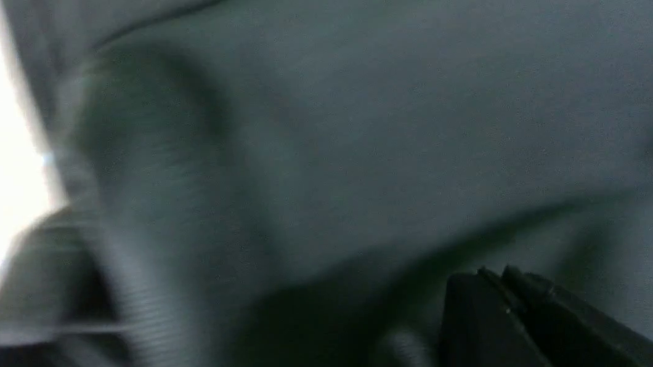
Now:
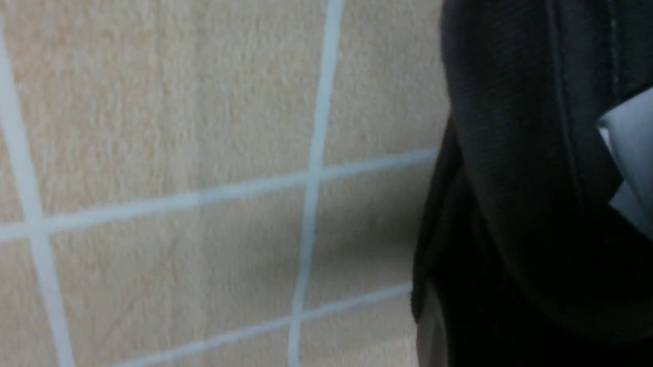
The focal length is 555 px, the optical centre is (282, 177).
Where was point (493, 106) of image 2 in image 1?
out of view
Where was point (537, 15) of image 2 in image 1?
out of view
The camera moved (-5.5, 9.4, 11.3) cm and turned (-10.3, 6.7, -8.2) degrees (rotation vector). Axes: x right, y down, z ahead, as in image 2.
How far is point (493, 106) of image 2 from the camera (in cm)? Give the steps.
Match in image 1: out of view, so can't triangulate
Depth: about 10.9 cm
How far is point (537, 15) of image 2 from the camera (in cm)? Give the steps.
Match in image 1: out of view, so can't triangulate
Depth: about 10.4 cm
